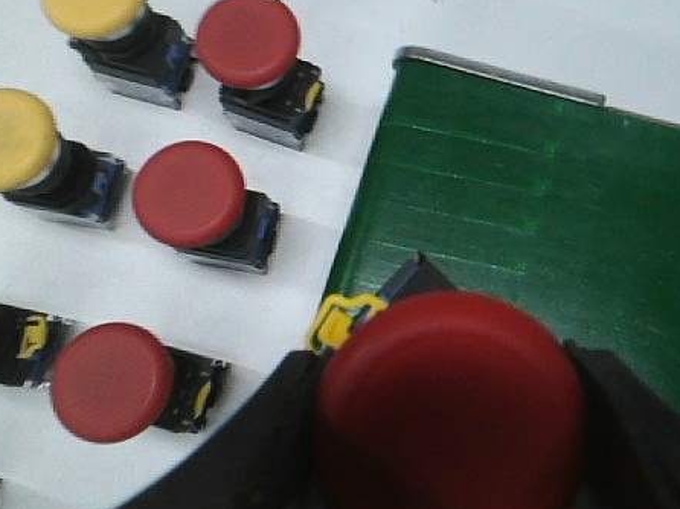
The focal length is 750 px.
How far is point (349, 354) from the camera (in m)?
0.10
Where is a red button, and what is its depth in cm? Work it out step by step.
Pixel: (115, 372)
Endpoints: (71, 342), (151, 422)
Size in pixels = sqrt((151 - 71)^2 + (422 - 342)^2) = 113 px
Real size ≈ 3.7 cm
Distance = focal length * real size / size in pixels = 750 * 3.7 / 113 = 24.6 cm
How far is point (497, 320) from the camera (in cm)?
10.3
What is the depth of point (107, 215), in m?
0.32
